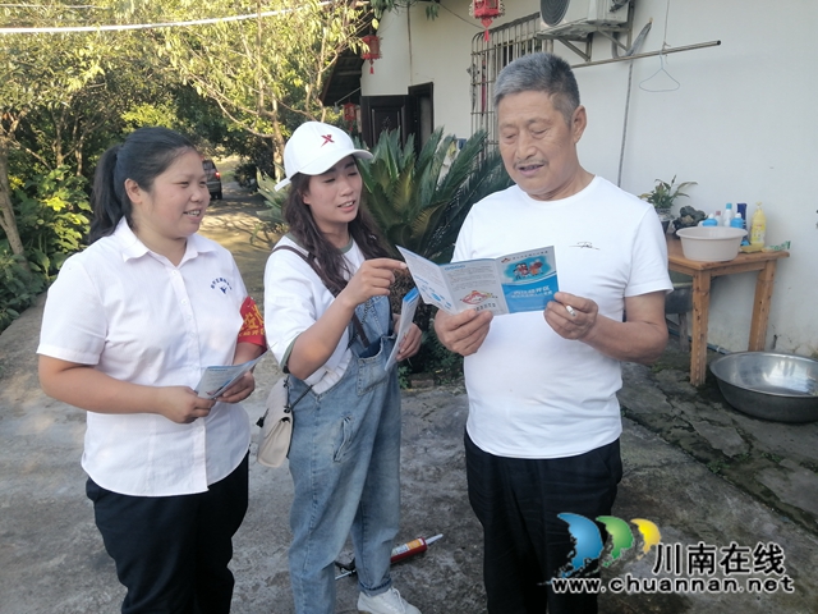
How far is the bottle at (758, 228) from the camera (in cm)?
388.4
